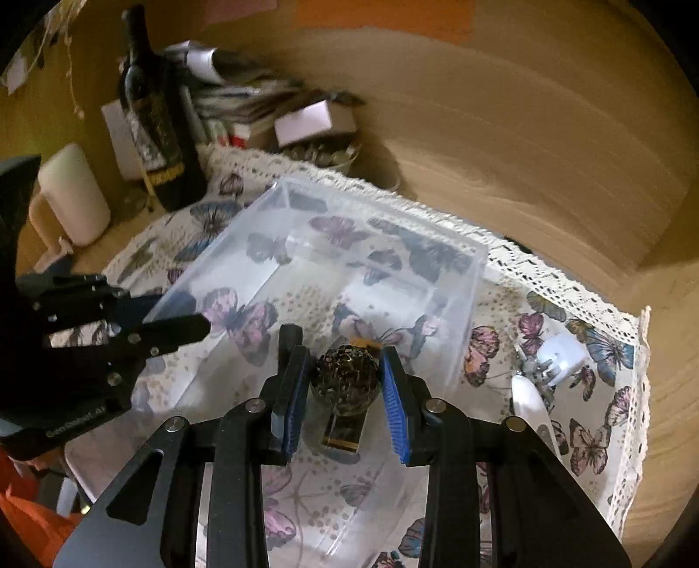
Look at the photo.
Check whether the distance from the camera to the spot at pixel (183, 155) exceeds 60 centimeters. no
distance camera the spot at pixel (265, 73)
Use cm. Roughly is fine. 26 centimeters
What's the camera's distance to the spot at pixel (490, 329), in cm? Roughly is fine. 21 centimeters
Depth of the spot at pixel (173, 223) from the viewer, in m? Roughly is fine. 0.27 meters
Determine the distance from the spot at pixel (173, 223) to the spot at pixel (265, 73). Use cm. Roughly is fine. 23 centimeters
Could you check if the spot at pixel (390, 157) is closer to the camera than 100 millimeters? no
